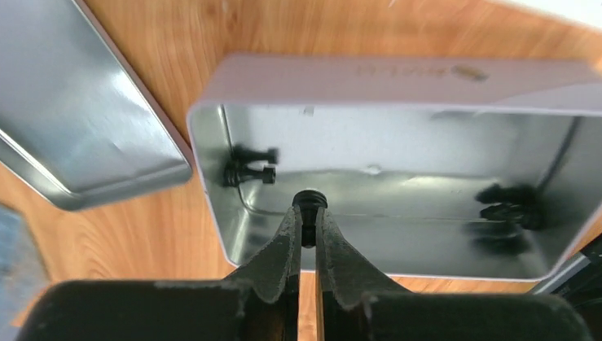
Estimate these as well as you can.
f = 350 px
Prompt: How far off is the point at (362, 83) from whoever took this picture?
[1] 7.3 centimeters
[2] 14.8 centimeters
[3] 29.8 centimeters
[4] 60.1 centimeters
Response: [2]

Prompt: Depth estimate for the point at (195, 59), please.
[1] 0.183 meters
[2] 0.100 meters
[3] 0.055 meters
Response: [1]

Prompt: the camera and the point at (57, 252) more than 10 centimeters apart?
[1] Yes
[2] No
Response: [1]

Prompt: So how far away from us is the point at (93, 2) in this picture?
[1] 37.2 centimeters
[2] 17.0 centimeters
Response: [2]

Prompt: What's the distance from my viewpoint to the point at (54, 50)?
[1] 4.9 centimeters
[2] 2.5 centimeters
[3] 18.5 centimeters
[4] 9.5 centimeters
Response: [3]

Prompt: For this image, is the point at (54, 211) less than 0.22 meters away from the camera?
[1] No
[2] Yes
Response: [1]

